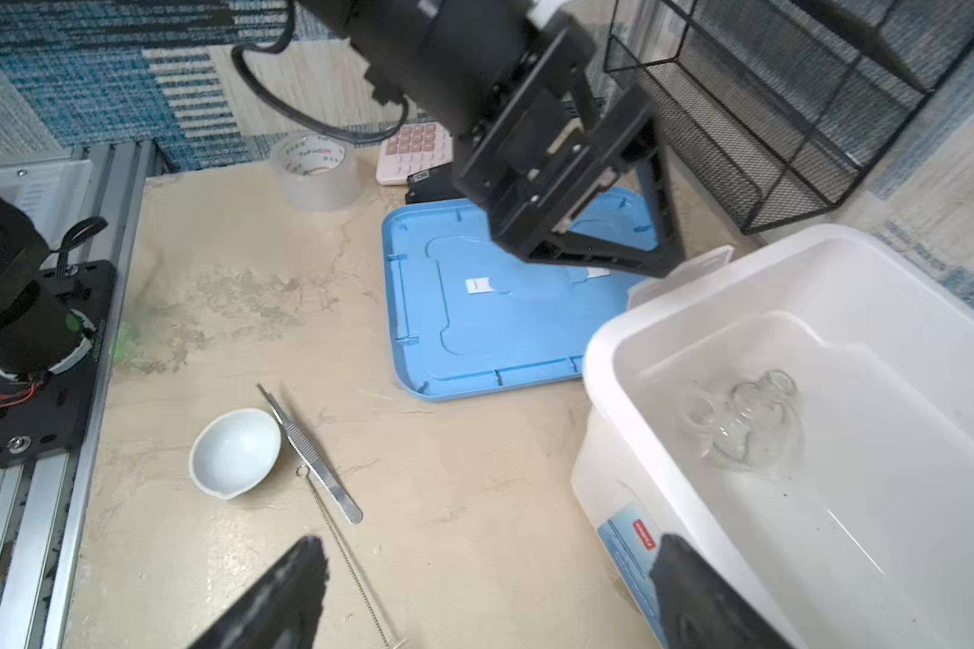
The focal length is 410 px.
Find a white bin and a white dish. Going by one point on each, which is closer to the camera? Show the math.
White bin: pixel (898, 550), depth ≈ 30.9 cm
White dish: pixel (236, 446), depth ≈ 34.1 cm
Compare the depths: 30.9 < 34.1
Closer: white bin
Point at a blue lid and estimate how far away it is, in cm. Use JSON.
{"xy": [494, 322], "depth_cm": 42.1}
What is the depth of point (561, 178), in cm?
13.9
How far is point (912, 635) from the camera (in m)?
0.30
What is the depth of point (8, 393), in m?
0.34
